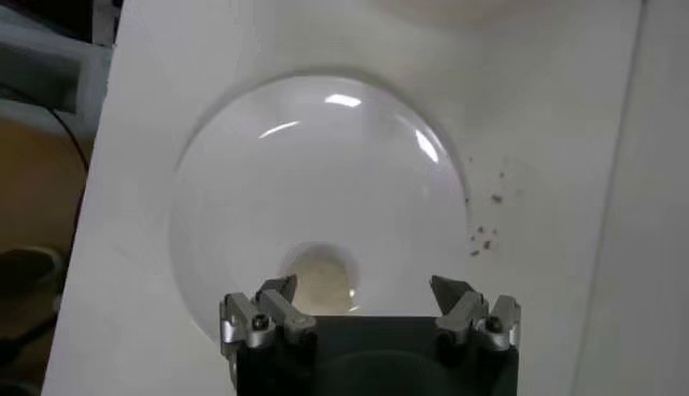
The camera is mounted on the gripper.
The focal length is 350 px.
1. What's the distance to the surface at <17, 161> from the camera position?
Around 93.0 centimetres.
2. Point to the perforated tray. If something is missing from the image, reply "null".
null
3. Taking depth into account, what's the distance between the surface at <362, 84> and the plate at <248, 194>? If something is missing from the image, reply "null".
Just about 16.6 centimetres.
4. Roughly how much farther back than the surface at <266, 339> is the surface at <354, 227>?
by 25.3 centimetres
